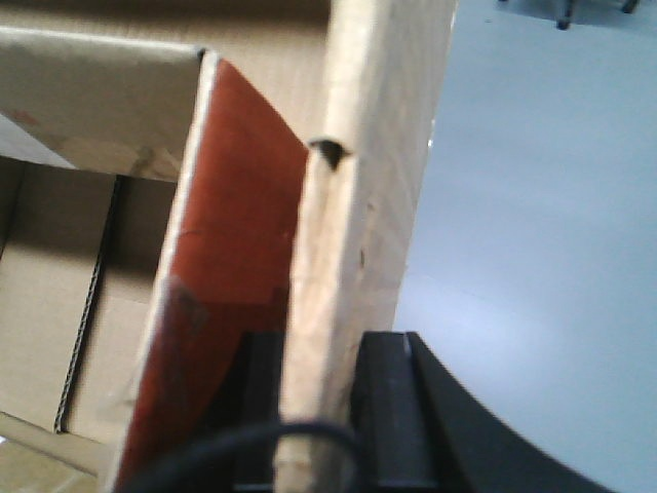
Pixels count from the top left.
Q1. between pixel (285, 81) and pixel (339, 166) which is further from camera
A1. pixel (285, 81)

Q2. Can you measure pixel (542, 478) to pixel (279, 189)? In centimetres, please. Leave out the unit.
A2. 12.5

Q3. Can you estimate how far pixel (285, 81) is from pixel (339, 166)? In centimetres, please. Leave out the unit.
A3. 18.2

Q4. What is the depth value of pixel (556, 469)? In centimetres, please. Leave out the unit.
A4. 6.5

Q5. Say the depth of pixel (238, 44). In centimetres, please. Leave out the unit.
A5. 27.1

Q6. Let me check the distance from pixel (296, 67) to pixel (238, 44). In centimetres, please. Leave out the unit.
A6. 3.5

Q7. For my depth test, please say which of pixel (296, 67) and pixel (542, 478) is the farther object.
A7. pixel (296, 67)

